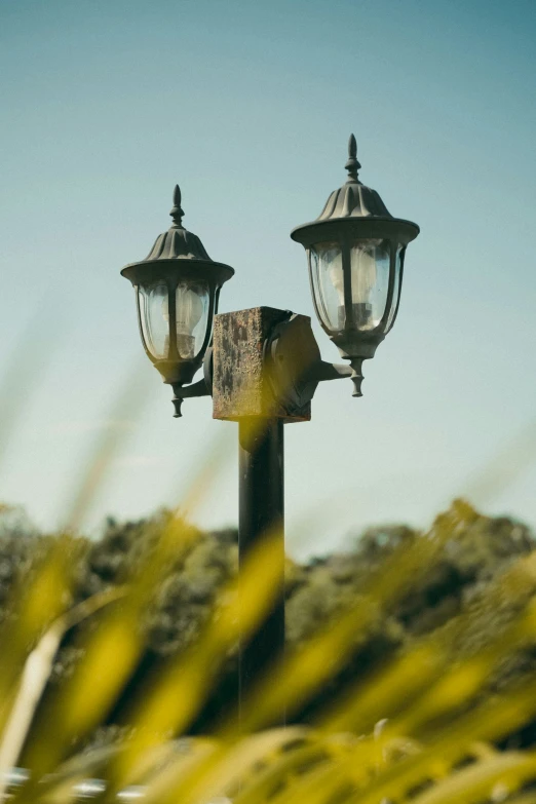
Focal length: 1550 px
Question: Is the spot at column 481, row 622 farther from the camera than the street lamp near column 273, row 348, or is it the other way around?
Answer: street lamp near column 273, row 348

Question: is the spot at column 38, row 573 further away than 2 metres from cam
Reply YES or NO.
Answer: NO

